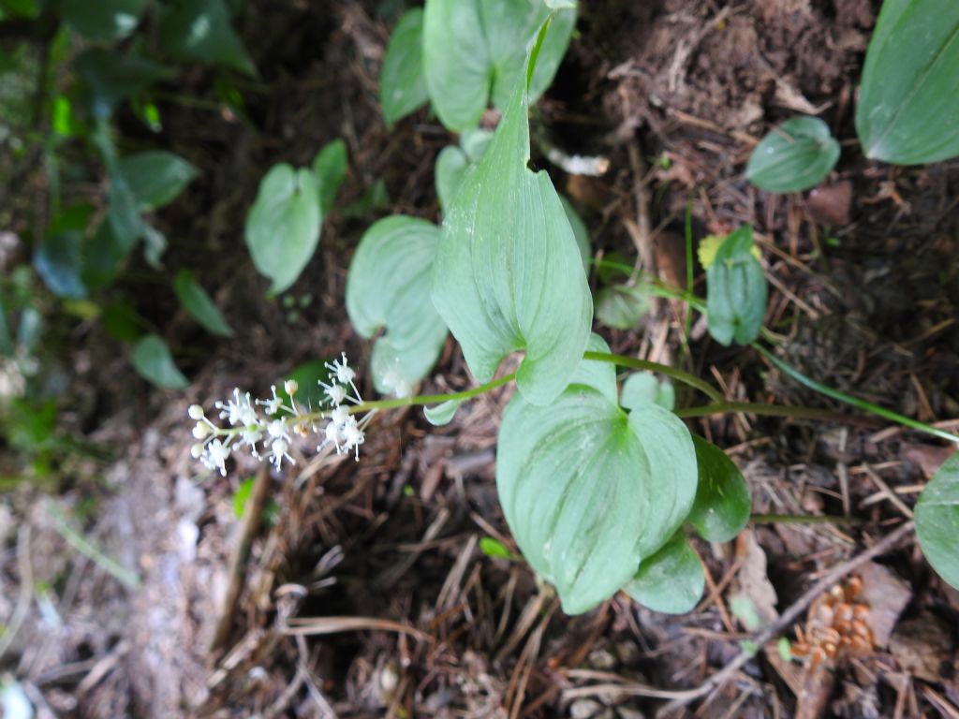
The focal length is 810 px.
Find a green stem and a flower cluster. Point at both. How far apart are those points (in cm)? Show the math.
Green stem: at (657, 369), depth ~ 13.4 cm
Flower cluster: at (282, 422), depth ~ 12.2 cm
Difference in the image plane ~ 6.0 cm
Depth difference = 13.4 - 12.2 = 1.2 cm
Total distance = sqrt(difference in the image plane**2 + depth difference**2) = sqrt(6.0**2 + 1.2**2) = 6.1 cm
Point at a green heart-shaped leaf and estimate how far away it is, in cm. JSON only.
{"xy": [513, 269], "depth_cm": 11.9}
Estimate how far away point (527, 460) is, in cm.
13.8
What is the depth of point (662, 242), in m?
0.183
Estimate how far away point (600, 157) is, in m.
0.191
